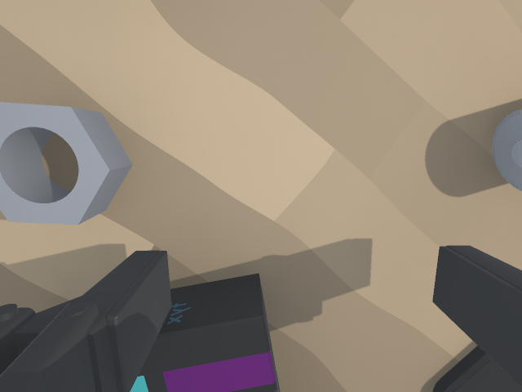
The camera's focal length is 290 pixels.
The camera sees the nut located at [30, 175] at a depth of eleven centimetres.
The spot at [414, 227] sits thirteen centimetres from the camera.
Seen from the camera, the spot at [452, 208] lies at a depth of thirteen centimetres.
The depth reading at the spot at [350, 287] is thirteen centimetres.
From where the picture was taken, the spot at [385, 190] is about twelve centimetres away.
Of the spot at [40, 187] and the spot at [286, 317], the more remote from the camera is the spot at [286, 317].
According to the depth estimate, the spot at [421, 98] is twelve centimetres from the camera.
